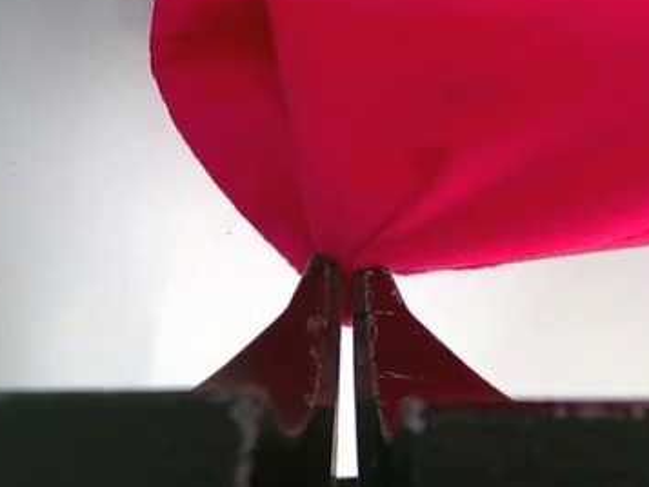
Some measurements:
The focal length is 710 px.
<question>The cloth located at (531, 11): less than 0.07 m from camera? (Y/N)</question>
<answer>N</answer>
